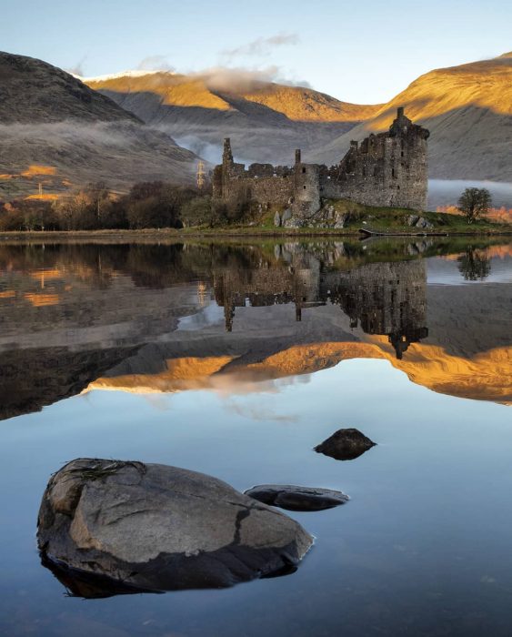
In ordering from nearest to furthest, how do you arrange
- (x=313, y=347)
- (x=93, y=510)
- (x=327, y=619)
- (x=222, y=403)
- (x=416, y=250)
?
1. (x=327, y=619)
2. (x=93, y=510)
3. (x=222, y=403)
4. (x=313, y=347)
5. (x=416, y=250)

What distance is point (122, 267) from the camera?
4631 cm

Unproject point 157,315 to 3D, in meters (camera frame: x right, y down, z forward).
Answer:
(-3.05, -0.10, 24.64)

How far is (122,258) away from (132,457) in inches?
1841

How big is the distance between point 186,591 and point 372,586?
164 cm

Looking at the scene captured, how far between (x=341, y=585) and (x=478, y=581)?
1.20 metres

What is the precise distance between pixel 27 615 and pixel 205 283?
28.8 meters

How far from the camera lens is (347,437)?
10.6 metres

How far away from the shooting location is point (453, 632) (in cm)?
629

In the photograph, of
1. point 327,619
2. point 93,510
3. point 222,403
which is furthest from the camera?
point 222,403

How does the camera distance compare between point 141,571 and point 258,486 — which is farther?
point 258,486

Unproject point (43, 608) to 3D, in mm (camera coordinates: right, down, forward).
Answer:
(-1848, 2516, 6902)

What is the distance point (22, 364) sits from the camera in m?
16.5

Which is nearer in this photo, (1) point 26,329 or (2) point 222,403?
(2) point 222,403

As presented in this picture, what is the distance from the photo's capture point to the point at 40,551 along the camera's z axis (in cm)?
786

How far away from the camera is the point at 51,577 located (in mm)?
7438

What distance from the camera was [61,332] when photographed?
819 inches

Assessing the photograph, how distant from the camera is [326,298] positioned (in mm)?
28297

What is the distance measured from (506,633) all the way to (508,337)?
1384 centimetres

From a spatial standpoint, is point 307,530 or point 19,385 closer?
point 307,530

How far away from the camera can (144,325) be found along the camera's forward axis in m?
22.4

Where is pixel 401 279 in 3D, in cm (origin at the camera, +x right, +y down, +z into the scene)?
(632, -168, 3450)

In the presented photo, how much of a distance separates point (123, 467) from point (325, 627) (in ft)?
9.56
